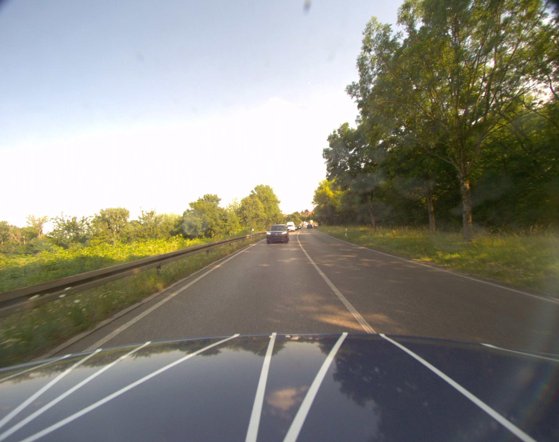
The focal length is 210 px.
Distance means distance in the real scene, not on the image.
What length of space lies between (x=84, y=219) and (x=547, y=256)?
32.8 m

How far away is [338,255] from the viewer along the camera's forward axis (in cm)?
1093

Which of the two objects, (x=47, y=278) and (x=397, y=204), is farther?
(x=397, y=204)

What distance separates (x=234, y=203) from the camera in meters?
52.9

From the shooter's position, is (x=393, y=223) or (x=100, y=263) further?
(x=393, y=223)

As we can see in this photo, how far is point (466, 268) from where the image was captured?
7.70m

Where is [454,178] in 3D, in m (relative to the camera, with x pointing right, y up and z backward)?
(17.68, 4.28, -21.86)

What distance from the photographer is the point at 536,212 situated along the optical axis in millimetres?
16607

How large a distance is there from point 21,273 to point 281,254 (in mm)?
9819

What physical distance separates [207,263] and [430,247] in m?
11.3

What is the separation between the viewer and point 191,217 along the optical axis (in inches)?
1159

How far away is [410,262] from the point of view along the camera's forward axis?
361 inches

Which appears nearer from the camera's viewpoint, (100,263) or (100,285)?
(100,285)

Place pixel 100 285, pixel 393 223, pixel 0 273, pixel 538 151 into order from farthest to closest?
pixel 393 223
pixel 538 151
pixel 0 273
pixel 100 285

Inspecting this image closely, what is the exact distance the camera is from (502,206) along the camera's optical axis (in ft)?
64.6

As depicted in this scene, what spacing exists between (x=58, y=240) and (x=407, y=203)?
40.8 meters

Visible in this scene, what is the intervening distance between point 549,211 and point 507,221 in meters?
5.73

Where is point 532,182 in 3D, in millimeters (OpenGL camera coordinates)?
(19857, 2989, -17112)

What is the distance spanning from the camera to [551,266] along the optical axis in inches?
252

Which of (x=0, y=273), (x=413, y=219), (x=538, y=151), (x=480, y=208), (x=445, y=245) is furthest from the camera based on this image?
(x=413, y=219)

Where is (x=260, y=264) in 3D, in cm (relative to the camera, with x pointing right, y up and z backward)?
(-82, -187, -883)

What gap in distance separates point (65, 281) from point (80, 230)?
2145 cm

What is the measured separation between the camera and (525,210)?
1721 centimetres
